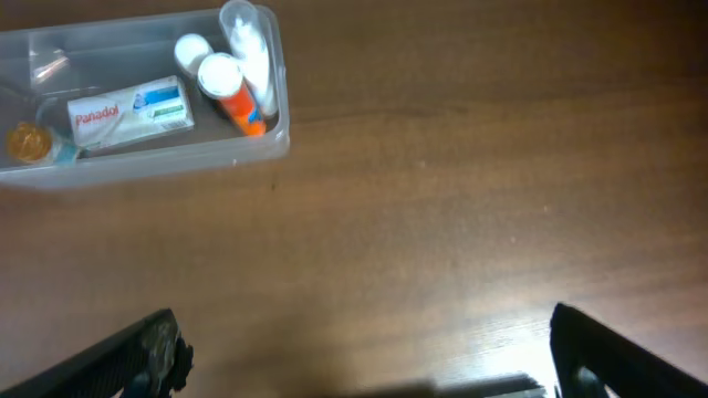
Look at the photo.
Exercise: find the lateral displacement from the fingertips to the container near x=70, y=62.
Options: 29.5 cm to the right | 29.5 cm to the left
29.5 cm to the left
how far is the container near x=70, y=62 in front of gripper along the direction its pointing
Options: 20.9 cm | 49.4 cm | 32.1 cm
32.1 cm
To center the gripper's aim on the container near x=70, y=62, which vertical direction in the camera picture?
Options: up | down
up
